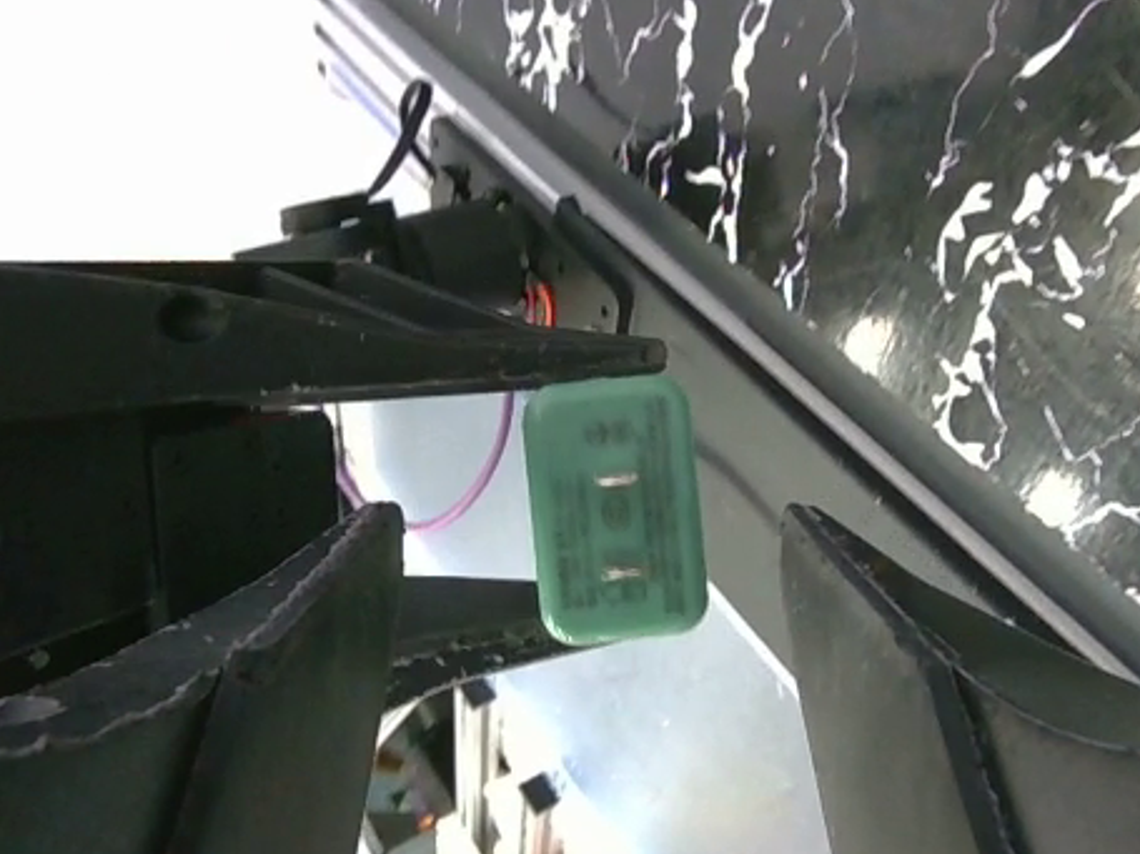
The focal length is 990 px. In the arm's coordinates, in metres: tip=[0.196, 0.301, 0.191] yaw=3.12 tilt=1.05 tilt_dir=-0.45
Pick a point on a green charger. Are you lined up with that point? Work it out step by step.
Green charger: at (610, 462)
Where the gripper would land if it went straight down: (602, 509)
Gap right in the image ≈ -0.004 m
Gap up in the image ≈ 0.006 m
Image right, in the arm's axes = (cos(yaw), sin(yaw)) = (cos(3.12), sin(3.12)) = (-1.000, 0.022)
Image up, in the arm's axes = (-sin(yaw), cos(yaw)) = (-0.022, -1.000)
Move = gap right × image right + gap up × image up = -0.004 × (-1.000, 0.022) + 0.006 × (-0.022, -1.000) = (0.004, -0.006) m
Goal = tip + move = (0.196, 0.301) + (0.004, -0.006) = (0.200, 0.295) m
Length of the move = √(0.004² + (-0.006)²) = 0.007 m
Lined up (within 0.02 m)? 0.007 < 0.02, so yes
